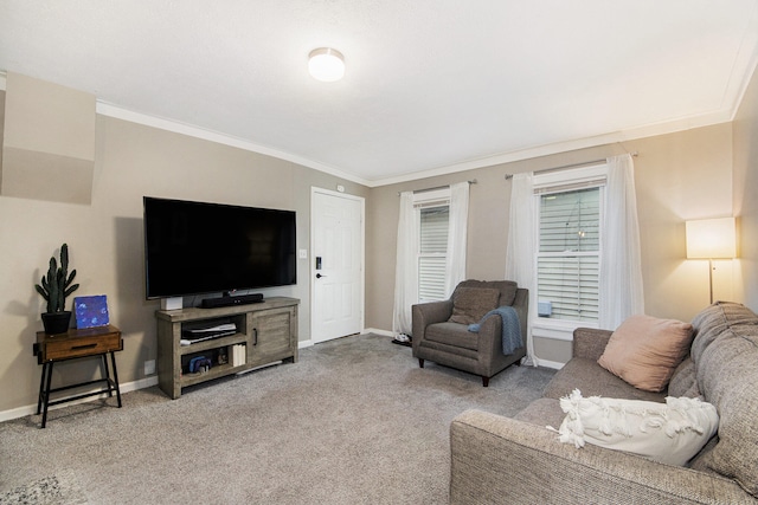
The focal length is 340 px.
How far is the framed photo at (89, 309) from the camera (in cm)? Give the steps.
Opposite edges: (73, 311), (109, 311)
Actual size ≈ 28.4 cm
Size in pixels = 109 − 73 = 36 px
Depth = focal length × actual size ÷ size in pixels = 340 × 28.4 ÷ 36 = 268.2 cm
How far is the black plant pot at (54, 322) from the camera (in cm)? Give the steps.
Opposite edges: (40, 317), (71, 317)
Actual size ≈ 21.3 cm
Size in pixels = 71 − 40 = 31 px
Depth = focal length × actual size ÷ size in pixels = 340 × 21.3 ÷ 31 = 233.6 cm
